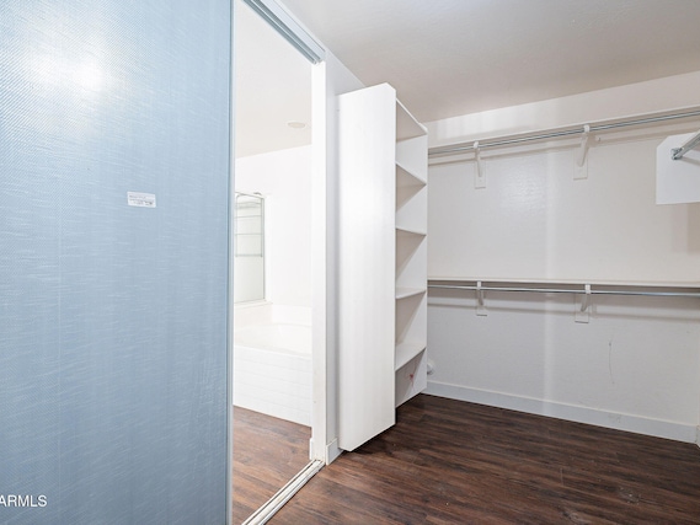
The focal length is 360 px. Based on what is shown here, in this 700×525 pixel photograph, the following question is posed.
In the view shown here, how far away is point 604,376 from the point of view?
97.8 inches

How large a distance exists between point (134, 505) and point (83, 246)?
2.48ft

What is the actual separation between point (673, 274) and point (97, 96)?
3090 mm

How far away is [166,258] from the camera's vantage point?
1.12 m

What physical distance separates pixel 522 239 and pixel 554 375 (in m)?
1.02

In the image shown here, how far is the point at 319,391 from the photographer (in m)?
1.99

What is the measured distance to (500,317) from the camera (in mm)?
2826

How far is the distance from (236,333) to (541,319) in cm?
261

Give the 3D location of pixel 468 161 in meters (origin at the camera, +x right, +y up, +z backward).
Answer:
(0.96, 0.82, -2.93)

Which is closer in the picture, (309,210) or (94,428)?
(94,428)

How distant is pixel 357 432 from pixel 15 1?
6.81ft

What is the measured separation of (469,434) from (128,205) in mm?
2319

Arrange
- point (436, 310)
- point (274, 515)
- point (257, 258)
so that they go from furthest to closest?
point (257, 258), point (436, 310), point (274, 515)

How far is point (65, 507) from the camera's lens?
2.95 feet

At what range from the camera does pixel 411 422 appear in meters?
2.54

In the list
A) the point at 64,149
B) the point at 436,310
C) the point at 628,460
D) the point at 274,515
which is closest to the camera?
the point at 64,149

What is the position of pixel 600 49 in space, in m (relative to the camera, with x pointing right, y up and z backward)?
(1.41, 1.19, -2.03)

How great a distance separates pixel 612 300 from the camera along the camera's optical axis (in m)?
2.47

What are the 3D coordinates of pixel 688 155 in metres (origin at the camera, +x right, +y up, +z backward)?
(1.55, 0.49, -1.65)

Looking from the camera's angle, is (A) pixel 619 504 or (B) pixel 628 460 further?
(B) pixel 628 460

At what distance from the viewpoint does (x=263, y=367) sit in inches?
104

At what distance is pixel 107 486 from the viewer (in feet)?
3.22

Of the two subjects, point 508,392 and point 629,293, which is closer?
point 629,293
